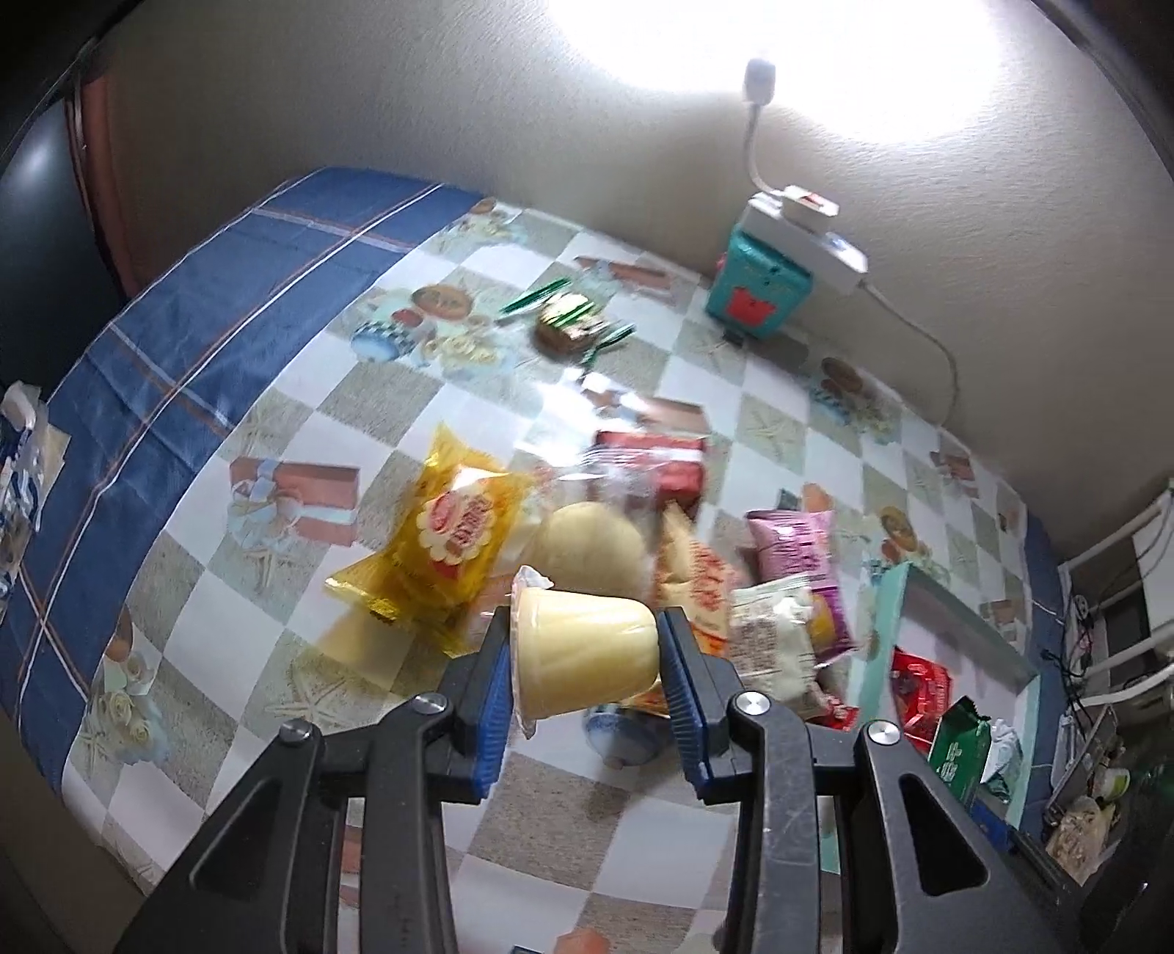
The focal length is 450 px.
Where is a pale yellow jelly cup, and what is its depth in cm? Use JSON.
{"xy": [585, 650], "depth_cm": 10.4}
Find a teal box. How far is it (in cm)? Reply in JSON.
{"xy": [760, 286], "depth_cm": 33.8}
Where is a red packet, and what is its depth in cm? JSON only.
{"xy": [919, 684], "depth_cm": 22.1}
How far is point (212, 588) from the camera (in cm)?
18.6
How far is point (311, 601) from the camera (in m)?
0.202
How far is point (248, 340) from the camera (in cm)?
26.1
